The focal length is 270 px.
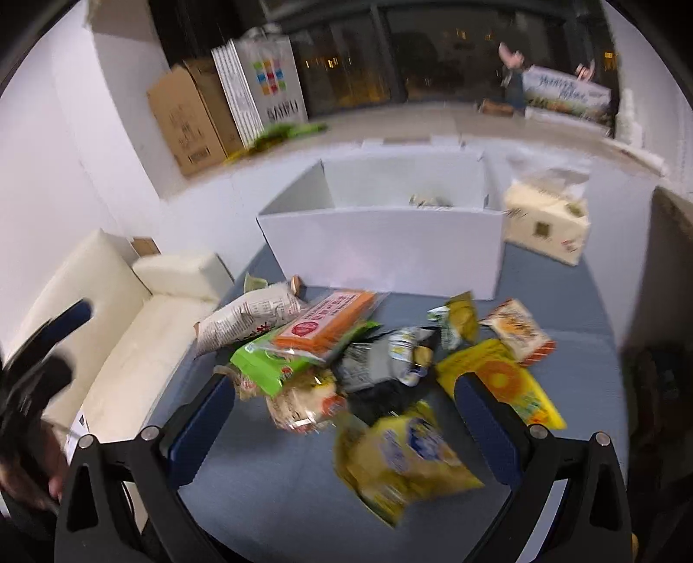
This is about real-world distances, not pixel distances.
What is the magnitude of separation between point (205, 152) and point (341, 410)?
0.854 metres

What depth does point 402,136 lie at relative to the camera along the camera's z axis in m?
0.409

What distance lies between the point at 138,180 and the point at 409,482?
107.1 cm

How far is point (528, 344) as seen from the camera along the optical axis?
21.1cm

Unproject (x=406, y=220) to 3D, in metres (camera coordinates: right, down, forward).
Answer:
(0.061, -0.075, 0.240)

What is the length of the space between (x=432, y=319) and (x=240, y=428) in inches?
9.46

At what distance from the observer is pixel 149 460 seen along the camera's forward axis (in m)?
0.049

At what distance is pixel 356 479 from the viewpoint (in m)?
0.153

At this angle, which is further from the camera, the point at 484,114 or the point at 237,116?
the point at 237,116

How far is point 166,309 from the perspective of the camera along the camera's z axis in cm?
92.8

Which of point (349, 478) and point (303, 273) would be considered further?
point (303, 273)

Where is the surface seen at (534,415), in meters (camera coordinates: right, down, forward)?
(0.155, 0.093, 0.157)

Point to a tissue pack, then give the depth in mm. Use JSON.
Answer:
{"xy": [545, 229], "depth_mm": 270}

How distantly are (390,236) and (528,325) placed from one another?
17.1 centimetres

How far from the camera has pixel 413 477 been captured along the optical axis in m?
0.140

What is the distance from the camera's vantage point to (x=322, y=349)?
22.0 cm

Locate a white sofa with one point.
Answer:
(108, 320)

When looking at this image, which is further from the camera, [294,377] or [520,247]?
[520,247]

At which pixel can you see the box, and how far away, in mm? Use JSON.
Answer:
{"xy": [390, 256], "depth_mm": 281}

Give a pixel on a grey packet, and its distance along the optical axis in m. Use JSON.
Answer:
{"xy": [377, 354], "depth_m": 0.203}

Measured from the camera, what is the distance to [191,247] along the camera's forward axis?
846mm
